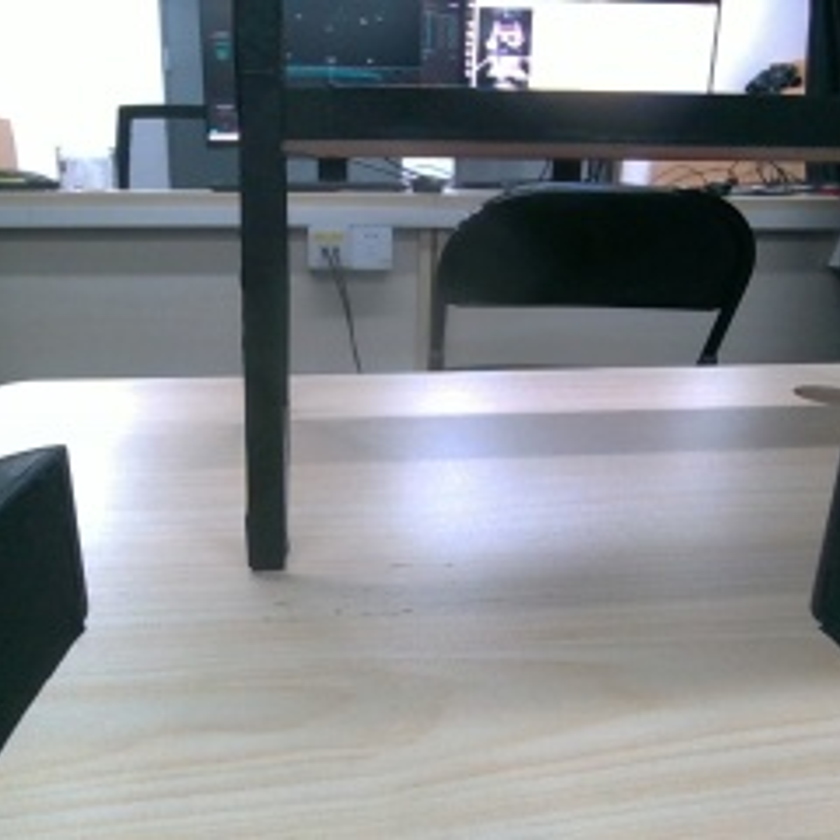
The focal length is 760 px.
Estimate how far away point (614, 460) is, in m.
0.410
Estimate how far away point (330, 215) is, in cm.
150.4
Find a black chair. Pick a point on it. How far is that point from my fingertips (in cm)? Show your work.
Where the fingertips would meet: pixel (435, 472), depth ≈ 11.4 cm
Black chair: pixel (589, 264), depth ≈ 104.0 cm
Forward = object depth - fingertip depth = 104.0 - 11.4 = 92.6 cm
Right of the fingertips ≈ 29.0 cm
Down from the fingertips ≈ -22.4 cm
Total distance = sqrt(forward^2 + right^2 + down^2) = sqrt(92.6^2 + 29.0^2 + (-22.4)^2) = 99.6 cm
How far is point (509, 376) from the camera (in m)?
0.579
